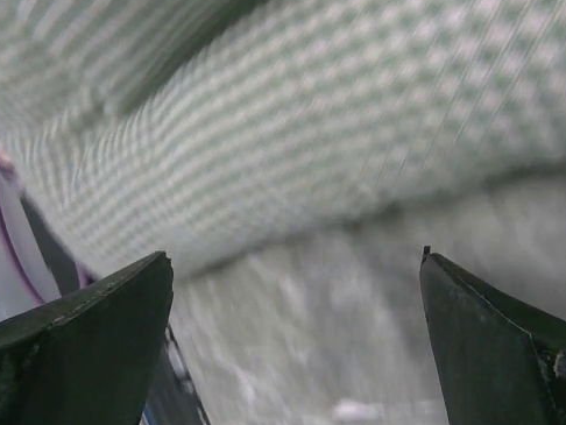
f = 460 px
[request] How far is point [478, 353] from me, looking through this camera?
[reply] 0.096 meters
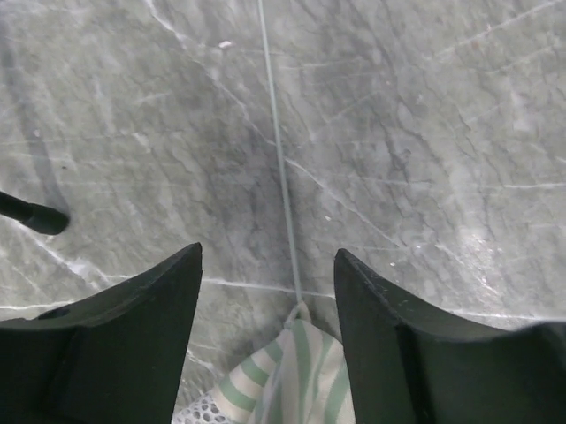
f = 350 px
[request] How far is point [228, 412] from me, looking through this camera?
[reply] 0.195 meters
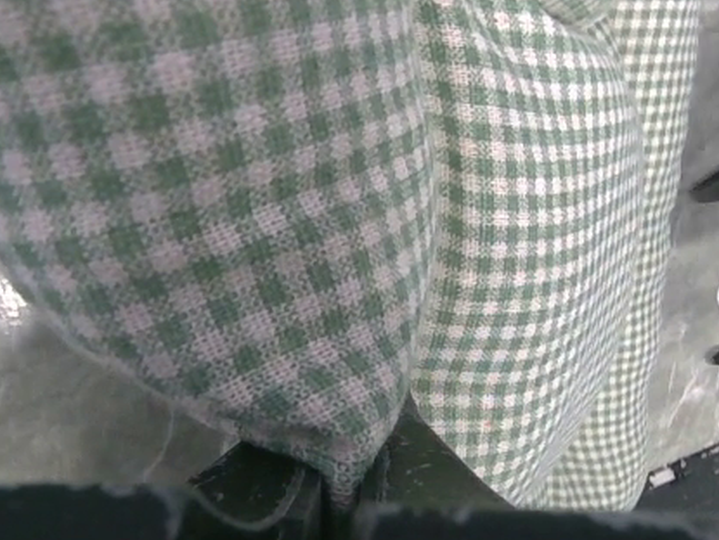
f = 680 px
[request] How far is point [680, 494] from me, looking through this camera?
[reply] 0.451 meters
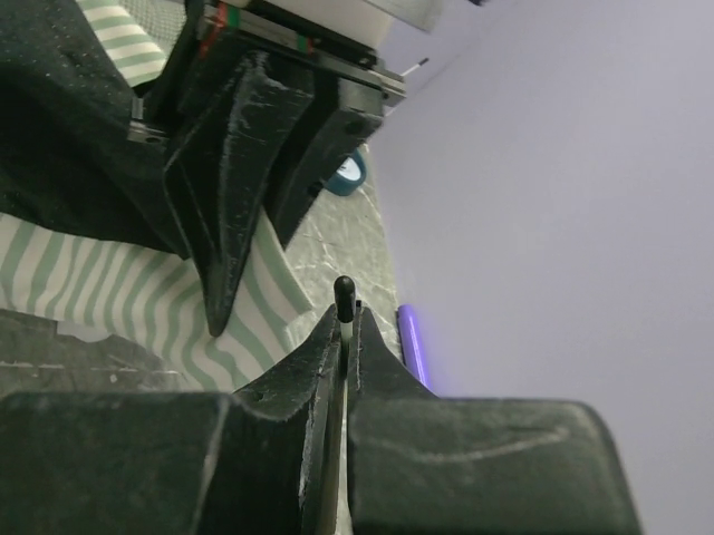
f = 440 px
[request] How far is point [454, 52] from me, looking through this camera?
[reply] 0.823 meters
